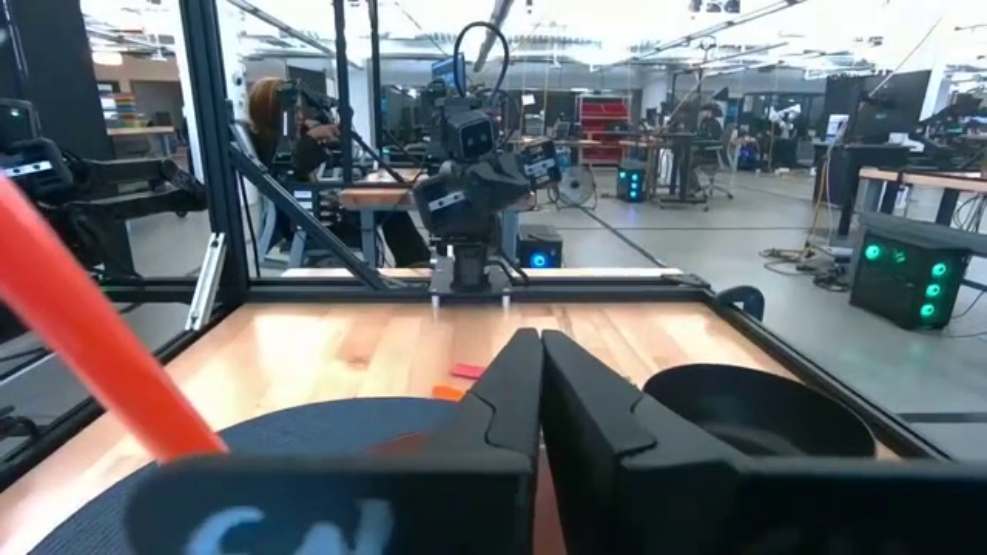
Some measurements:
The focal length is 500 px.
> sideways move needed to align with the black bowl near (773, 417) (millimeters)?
Right by 243 millimeters
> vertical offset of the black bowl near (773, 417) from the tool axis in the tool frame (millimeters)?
Down by 221 millimeters
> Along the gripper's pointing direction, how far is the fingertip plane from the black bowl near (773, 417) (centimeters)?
27.5 centimeters
